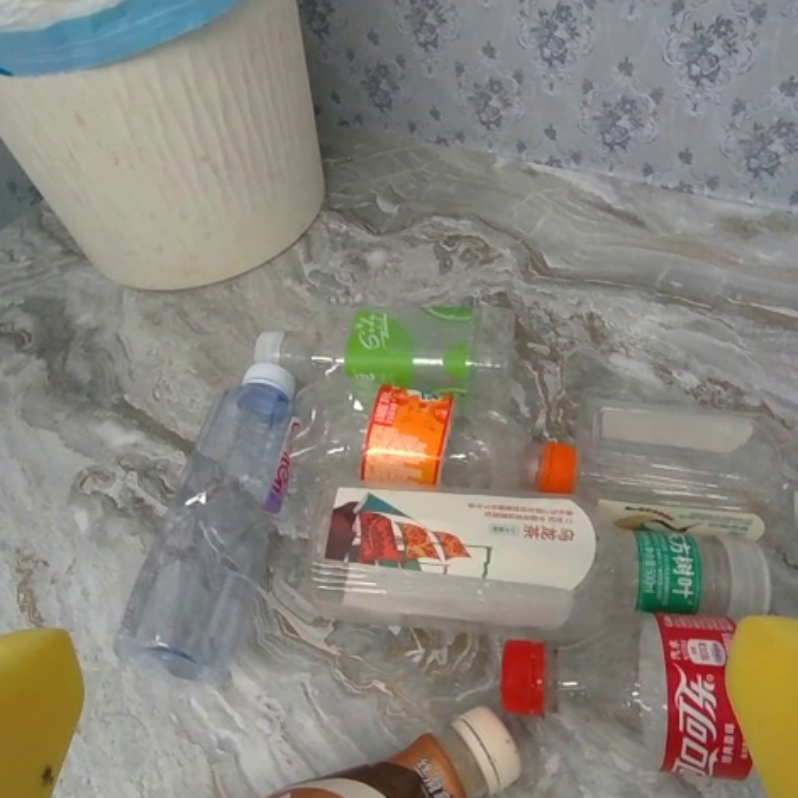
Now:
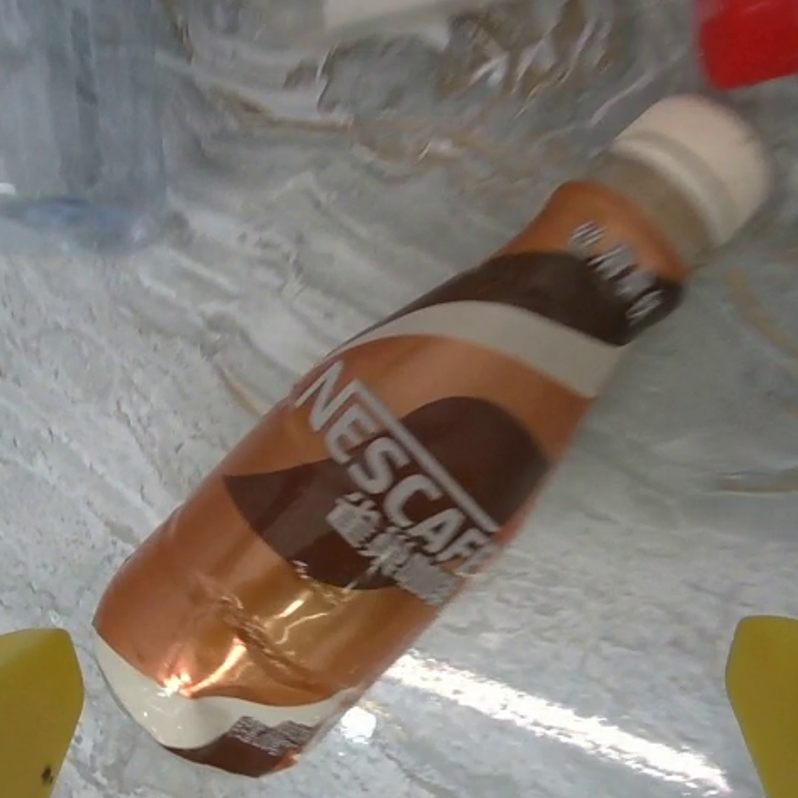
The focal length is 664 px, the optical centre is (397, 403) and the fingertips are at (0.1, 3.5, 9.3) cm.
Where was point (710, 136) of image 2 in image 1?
[493, 733]
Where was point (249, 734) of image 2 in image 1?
out of view
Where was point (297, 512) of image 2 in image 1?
out of view
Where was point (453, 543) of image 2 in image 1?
out of view
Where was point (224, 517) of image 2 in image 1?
out of view
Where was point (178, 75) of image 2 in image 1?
[260, 597]
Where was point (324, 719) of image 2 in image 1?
out of view
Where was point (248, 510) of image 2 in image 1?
out of view
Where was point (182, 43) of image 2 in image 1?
[268, 581]
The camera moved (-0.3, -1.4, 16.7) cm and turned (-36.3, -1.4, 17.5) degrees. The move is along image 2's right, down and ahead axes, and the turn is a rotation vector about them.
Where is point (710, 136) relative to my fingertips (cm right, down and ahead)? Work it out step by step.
Match in image 1: (493, 733)
Lens distortion: small
Corrected for the turn = (493, 733) rotated by (36.3, 1.4, -17.5) degrees = (527, 251)
Parallax in x = 527 - 710 = -183 px
Pixels from centre = 527 - 397 = 130 px
Depth = (focal length · move right - pixels from centre · move ahead) / parallax = (664 · (-0.3) - 130 · 16.7) / (-183) = (-199.2 - 2171) / (-183) = -2370.2 / (-183) = 13.0 cm
Right of the camera = (x - centre x) · depth / focal length = (710 - 397) · 13.0 / 664 = 6.1 cm
Down from the camera = (y - centre y) · depth / focal length = (136 - 403) · 13.0 / 664 = -5.2 cm
From the fingertips = (right, down, depth) - fingertips = (6.1, -5.2, 13.0) - (0.1, 3.5, 9.3) = (6.0, -8.7, 3.7) cm
If I closed now, would that point be between the fingertips? no
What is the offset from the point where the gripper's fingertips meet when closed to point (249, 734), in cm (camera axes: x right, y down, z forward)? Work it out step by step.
Match in image 1: out of view, so can't triangulate
Depth ≈ 12.5 cm
Right of the camera = (x - centre x) · depth / focal length = (249 - 397) · 12.5 / 664 = -2.8 cm
Down from the camera = (y - centre y) · depth / focal length = (734 - 403) · 12.5 / 664 = 6.2 cm
From the fingertips = (right, down, depth) - fingertips = (-2.8, 6.2, 12.5) - (0.1, 3.5, 9.3) = (-2.9, 2.7, 3.2) cm
If I closed now, would that point be between the fingertips? no
